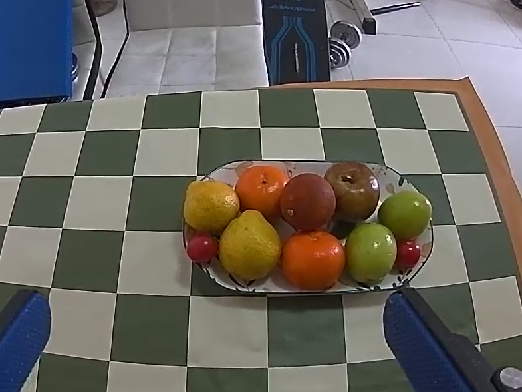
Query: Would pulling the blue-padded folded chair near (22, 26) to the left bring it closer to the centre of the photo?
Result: no
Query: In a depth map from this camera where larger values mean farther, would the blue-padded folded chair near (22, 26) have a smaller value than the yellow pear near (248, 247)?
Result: no
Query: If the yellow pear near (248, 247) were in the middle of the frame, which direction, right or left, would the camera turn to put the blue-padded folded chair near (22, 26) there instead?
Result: left
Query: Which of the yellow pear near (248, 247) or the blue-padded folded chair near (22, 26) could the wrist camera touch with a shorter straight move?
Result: the yellow pear
